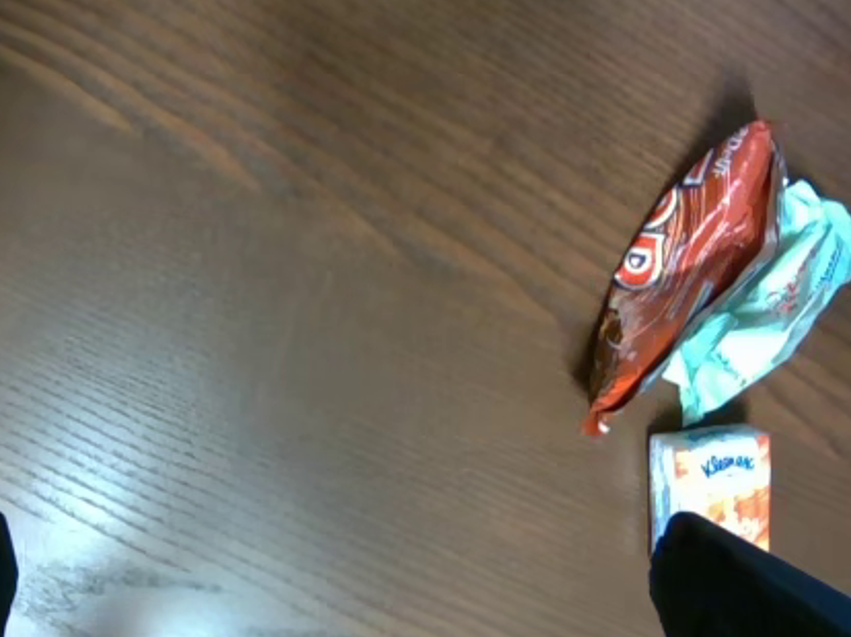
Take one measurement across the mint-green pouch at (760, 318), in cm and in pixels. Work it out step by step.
Real size ≈ 12.4 cm
Opposite edges: (689, 422), (840, 204)
Apparent size = √((840 − 689)² + (422 − 204)²) = 265 px
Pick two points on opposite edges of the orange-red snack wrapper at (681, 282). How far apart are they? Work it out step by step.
Real size ≈ 4.6 cm
Opposite edges: (636, 239), (707, 307)
Apparent size = √((707 − 636)² + (307 − 239)²) = 98 px
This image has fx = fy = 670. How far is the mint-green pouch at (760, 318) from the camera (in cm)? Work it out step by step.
Depth = focal length × real size ÷ apparent size = 670 × 12.4 ÷ 265 = 31.4 cm
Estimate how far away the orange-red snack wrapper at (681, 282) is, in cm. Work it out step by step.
Depth = focal length × real size ÷ apparent size = 670 × 4.6 ÷ 98 = 31.4 cm
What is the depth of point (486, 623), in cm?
34.4
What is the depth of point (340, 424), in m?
0.325
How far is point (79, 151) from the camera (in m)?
0.300
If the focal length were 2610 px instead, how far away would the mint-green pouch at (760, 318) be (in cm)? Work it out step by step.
Depth = focal length × real size ÷ apparent size = 2610 × 12.4 ÷ 265 = 122.1 cm
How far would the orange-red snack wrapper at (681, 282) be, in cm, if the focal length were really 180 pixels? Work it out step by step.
Depth = focal length × real size ÷ apparent size = 180 × 4.6 ÷ 98 = 8.4 cm
